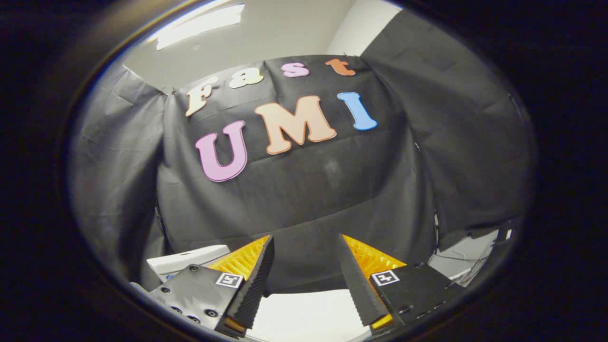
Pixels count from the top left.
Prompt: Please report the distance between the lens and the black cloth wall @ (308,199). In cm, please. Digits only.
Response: 62.4

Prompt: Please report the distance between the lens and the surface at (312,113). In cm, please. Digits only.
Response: 67.8

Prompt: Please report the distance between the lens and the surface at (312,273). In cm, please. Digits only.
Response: 55.2

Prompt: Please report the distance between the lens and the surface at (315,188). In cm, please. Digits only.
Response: 63.2

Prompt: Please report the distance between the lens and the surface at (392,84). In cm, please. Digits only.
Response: 77.5

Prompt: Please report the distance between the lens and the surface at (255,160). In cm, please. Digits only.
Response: 64.1

